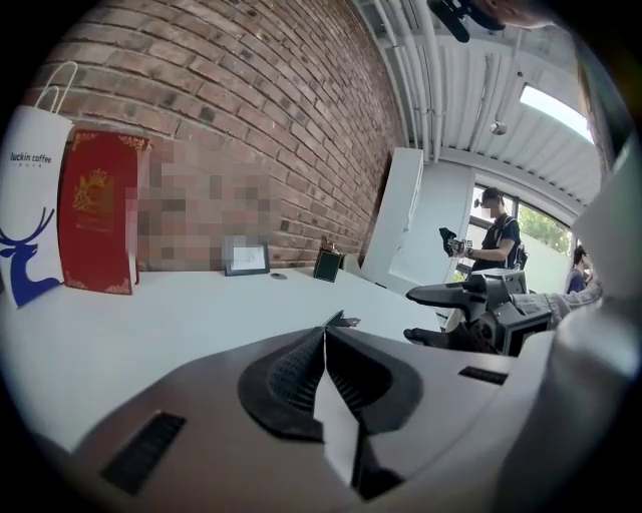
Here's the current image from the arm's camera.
Q: Say the depth of the spot at pixel column 220, row 191. (in cm) Return JSON.
A: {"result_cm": 33.9}
Q: For the spot at pixel column 353, row 228 and the spot at pixel column 199, row 254, whose distance to the camera is larger? Return JSON.
A: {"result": "spot at pixel column 353, row 228"}
Q: Based on this photo, what's the distance between the spot at pixel column 374, row 157 and the spot at pixel column 220, row 191 in cm? Return JSON.
A: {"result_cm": 110.0}
